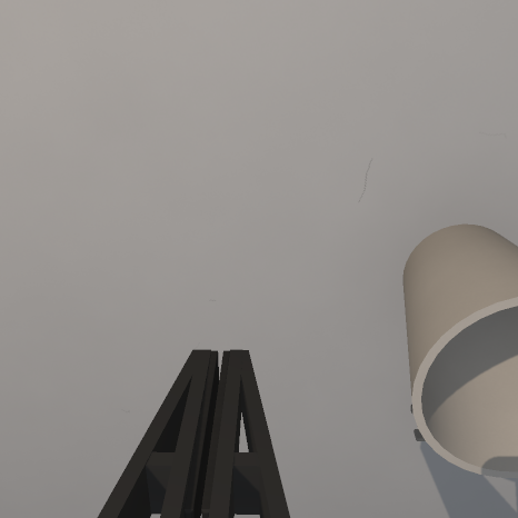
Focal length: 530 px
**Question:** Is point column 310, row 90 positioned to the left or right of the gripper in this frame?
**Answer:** Looks like right.

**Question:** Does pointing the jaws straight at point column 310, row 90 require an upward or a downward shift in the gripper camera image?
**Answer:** I'd say up.

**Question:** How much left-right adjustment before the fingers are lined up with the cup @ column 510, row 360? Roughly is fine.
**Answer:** Estimate: 11 centimetres to the right.

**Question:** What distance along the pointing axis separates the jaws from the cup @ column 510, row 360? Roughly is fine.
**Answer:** Estimated 10 centimetres.

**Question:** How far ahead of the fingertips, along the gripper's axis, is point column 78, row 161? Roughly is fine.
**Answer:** Around 15 centimetres forward.

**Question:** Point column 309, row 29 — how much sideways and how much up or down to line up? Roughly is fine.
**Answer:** Jog 2 centimetres to the right and 5 centimetres up.

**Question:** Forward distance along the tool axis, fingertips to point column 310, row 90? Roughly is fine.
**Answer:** Roughly 14 centimetres ahead of the tips.

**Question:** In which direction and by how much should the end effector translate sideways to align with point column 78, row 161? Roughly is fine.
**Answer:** From here, 7 centimetres to the left.

